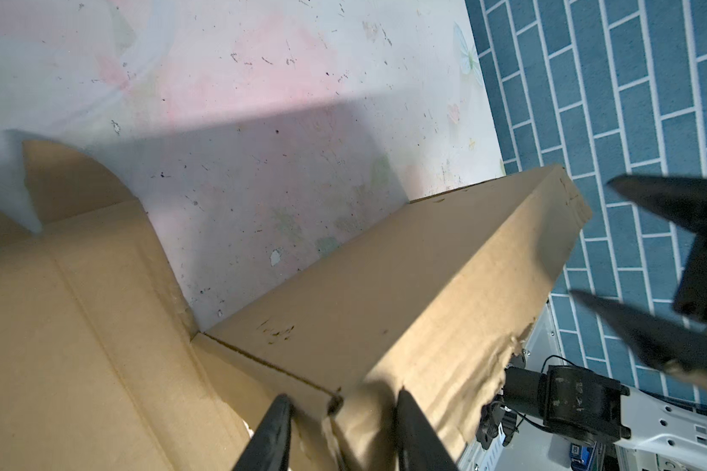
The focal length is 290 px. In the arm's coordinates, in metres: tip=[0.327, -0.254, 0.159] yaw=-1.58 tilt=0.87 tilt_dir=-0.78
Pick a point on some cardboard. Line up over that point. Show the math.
Cardboard: pixel (415, 310)
Where the gripper would land: (337, 405)
Offset right in the picture ≈ 0.034 m
Offset up in the picture ≈ 0.026 m
Picture right, in the arm's axes = (cos(yaw), sin(yaw)) = (cos(-1.58), sin(-1.58)) = (-0.009, -1.000)
Picture up, in the arm's axes = (-sin(yaw), cos(yaw)) = (1.000, -0.009)
Move = offset right · picture right + offset up · picture up = 0.034 · (-0.009, -1.000) + 0.026 · (1.000, -0.009) = (0.026, -0.034) m
New position = tip + move = (0.327, -0.254) + (0.026, -0.034) = (0.353, -0.288) m
Distance to move = √(0.026² + (-0.034)²) = 0.043 m
Lined up to begin with (within 0.02 m)? 0.043 ≥ 0.02, so no
